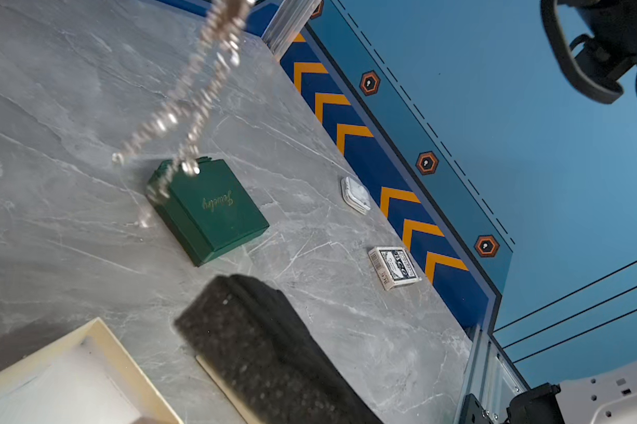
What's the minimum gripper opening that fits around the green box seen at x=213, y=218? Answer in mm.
Just about 84 mm.
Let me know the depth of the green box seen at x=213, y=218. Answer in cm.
The green box seen at x=213, y=218 sits about 32.4 cm away.
